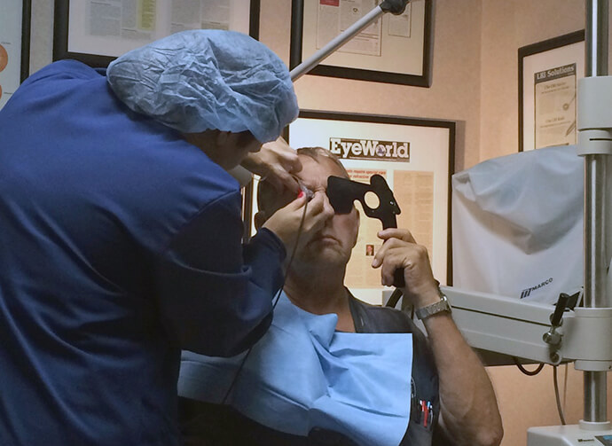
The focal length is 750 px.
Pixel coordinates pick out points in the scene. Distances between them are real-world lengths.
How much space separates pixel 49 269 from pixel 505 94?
6.75 feet

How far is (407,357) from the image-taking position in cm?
151

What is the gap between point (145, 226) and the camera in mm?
1025

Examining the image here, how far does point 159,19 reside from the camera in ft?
7.59

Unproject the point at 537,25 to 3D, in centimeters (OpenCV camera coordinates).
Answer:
(79, -68, 256)

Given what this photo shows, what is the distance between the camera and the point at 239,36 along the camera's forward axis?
121 cm

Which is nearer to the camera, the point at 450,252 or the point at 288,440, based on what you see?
the point at 288,440

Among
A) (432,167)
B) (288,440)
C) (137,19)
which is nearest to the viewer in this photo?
(288,440)

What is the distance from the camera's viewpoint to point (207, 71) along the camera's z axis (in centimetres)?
116

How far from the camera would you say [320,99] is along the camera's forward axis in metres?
2.53

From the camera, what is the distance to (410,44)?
2.65 metres

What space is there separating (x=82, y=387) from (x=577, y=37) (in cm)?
192

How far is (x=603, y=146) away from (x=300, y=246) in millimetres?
616

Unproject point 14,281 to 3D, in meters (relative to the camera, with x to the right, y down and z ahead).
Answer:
(-0.42, 0.08, 1.06)

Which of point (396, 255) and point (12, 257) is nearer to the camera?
point (12, 257)

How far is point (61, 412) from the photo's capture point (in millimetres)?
1051

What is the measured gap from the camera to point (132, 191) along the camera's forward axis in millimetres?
1024

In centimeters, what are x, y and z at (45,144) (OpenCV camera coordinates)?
(-38, -11, 108)

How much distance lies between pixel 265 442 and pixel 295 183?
0.51m

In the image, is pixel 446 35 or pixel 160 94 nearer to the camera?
pixel 160 94

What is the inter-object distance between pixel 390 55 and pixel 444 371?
4.58ft

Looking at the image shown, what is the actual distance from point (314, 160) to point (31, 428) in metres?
0.86

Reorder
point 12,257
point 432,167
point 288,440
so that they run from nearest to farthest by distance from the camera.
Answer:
point 12,257, point 288,440, point 432,167
